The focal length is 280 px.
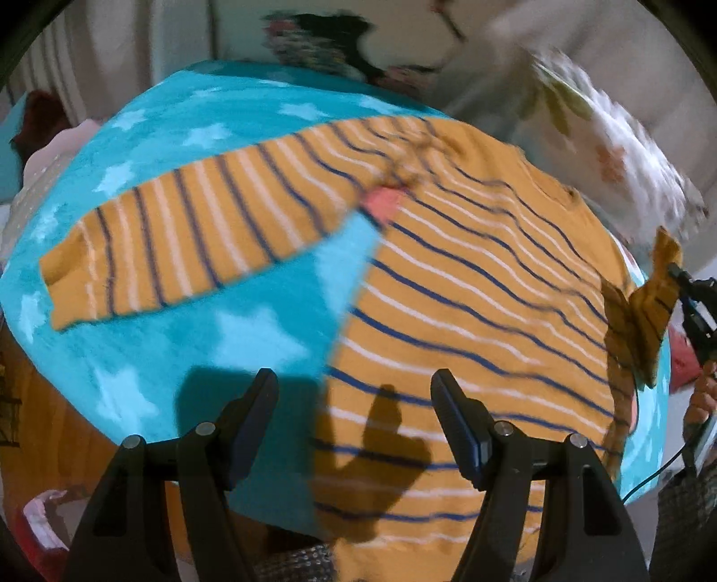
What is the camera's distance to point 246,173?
19.8 cm

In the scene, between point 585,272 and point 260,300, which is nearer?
point 260,300

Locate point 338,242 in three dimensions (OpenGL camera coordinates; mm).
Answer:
(-14, 40, -194)

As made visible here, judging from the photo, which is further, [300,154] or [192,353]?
[300,154]

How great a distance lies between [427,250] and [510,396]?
133mm

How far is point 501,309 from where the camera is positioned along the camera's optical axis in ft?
0.67

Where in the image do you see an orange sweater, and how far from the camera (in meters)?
(471, 287), 0.205 meters

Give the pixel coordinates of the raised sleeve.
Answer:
(645, 314)

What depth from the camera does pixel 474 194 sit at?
24.7 centimetres

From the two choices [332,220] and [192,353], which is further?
[332,220]

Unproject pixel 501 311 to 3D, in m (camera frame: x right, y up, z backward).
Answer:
(0.119, -0.011, -0.203)

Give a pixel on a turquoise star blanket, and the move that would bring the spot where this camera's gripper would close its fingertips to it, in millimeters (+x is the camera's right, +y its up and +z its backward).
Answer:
(251,340), offset (-65, 9, -28)

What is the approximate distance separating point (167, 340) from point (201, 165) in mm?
151

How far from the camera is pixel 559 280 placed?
23.2 cm

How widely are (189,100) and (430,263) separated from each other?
0.35 metres

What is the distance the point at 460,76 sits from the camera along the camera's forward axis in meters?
0.28

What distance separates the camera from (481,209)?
24.0cm

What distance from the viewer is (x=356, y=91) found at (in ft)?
0.94

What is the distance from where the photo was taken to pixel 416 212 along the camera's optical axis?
0.22 meters

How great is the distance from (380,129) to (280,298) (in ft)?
0.68
